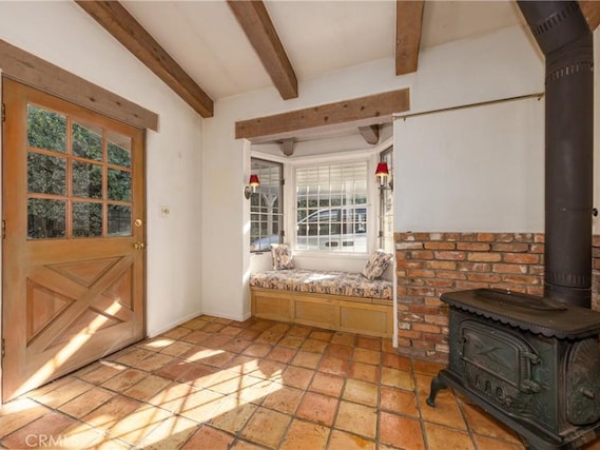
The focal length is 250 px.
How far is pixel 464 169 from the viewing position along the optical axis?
214cm

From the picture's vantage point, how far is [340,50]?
2396 millimetres

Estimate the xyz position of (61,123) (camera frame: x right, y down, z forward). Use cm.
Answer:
(-187, -80, 203)

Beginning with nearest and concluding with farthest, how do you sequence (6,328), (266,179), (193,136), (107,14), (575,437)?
(575,437) < (6,328) < (107,14) < (193,136) < (266,179)

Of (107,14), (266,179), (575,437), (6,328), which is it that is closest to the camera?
(575,437)

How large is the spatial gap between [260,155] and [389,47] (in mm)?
2147

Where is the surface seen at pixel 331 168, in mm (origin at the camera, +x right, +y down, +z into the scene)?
(501, -891, 3943)

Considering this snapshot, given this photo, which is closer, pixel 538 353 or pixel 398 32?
pixel 538 353

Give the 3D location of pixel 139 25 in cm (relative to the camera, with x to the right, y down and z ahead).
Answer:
(-145, -181, 233)

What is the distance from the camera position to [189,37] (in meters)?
2.41

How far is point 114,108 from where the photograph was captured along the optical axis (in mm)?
2347

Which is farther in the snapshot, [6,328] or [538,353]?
[6,328]

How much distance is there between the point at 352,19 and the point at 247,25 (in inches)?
34.2

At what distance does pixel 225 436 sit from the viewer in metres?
1.43

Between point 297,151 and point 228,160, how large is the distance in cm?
126

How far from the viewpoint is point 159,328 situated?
9.12ft

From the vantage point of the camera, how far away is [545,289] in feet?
5.02

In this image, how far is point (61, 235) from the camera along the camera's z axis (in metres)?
2.04

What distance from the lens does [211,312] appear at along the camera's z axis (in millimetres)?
3290

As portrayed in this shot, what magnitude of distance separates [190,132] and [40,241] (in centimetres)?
187

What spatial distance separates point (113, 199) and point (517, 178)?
353cm

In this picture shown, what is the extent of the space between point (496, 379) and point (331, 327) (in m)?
1.65
